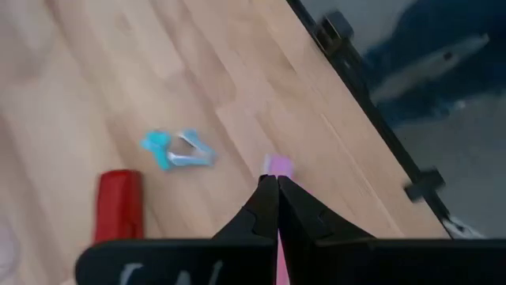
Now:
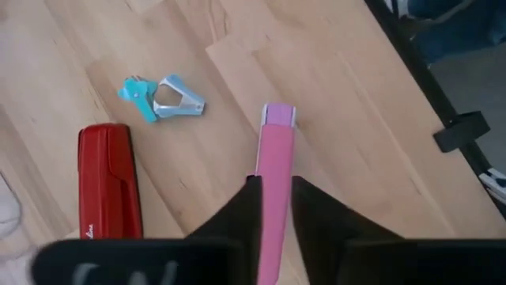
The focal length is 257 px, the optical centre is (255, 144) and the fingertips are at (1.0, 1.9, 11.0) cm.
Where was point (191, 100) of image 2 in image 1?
[203, 152]
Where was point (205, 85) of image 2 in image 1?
[213, 140]
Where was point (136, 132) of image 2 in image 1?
[149, 179]
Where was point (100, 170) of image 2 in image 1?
[117, 213]
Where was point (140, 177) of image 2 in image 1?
[147, 221]
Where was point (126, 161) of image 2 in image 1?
[137, 205]
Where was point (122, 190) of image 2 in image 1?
[133, 233]
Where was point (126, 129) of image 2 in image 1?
[141, 176]
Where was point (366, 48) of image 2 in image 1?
[346, 117]
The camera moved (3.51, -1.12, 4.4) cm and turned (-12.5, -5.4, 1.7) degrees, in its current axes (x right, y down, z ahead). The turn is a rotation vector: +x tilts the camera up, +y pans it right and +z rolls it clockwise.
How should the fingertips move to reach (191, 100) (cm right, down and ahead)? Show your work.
Same point in image 1: (203, 152)
Lens distortion: small
Without the rotation = (203, 152) rotated by (12.5, 5.4, -1.7) degrees = (227, 97)
Shift in x = 227 - 191 = 36 px
Pixels from centre = 227 - 255 = -28 px
Depth = (focal length × move right - pixels from centre × move ahead) / shift = (257 × 3.51 - (-28) × 4.4) / 36 = (902.07 - (-123.2)) / 36 = 1025.27 / 36 = 28.5 cm
Right of the camera = (x - centre x) × depth / focal length = (191 - 255) × 28.5 / 257 = -7.1 cm
Down from the camera = (y - centre y) × depth / focal length = (100 - 144) × 28.5 / 257 = -4.9 cm
Offset = (right, down, depth) - fingertips = (-7.1, -4.9, 28.5) - (1.0, 1.9, 11.0) = (-8.1, -6.8, 17.5) cm
Between the fingers? no
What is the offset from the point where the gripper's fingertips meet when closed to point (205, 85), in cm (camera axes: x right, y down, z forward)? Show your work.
Same point in image 1: (213, 140)
Lens distortion: small
Without the rotation = (213, 140) rotated by (12.5, 5.4, -1.7) degrees = (236, 84)
Shift in x = 236 - 205 = 31 px
Pixels from centre = 236 - 255 = -19 px
Depth = (focal length × move right - pixels from centre × move ahead) / shift = (257 × 3.51 - (-19) × 4.4) / 31 = (902.07 - (-83.6)) / 31 = 985.67 / 31 = 31.8 cm
Right of the camera = (x - centre x) × depth / focal length = (205 - 255) × 31.8 / 257 = -6.2 cm
Down from the camera = (y - centre y) × depth / focal length = (85 - 144) × 31.8 / 257 = -7.3 cm
Offset = (right, down, depth) - fingertips = (-6.2, -7.3, 31.8) - (1.0, 1.9, 11.0) = (-7.2, -9.2, 20.8) cm
Between the fingers? no
